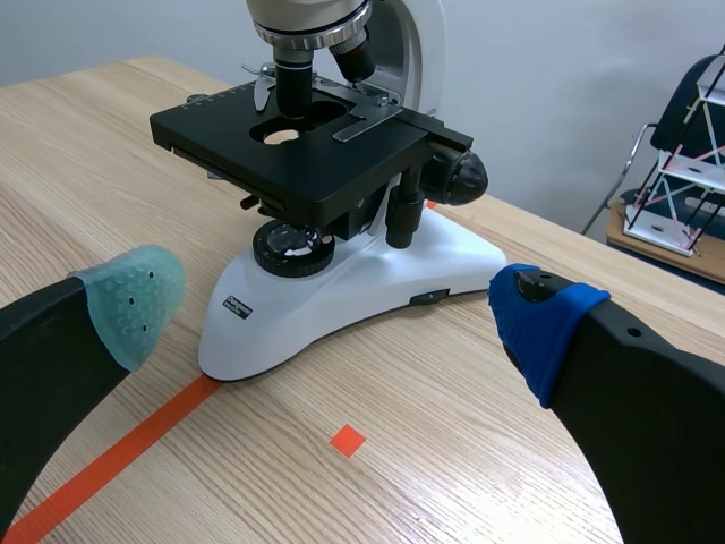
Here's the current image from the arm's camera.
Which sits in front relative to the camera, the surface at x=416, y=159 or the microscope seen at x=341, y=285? the surface at x=416, y=159
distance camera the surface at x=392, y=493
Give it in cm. around 30.5cm
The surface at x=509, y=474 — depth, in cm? around 32.3cm
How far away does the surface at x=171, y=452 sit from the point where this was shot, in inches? around 12.1in
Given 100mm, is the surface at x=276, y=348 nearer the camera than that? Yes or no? no
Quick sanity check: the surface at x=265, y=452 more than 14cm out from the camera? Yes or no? yes
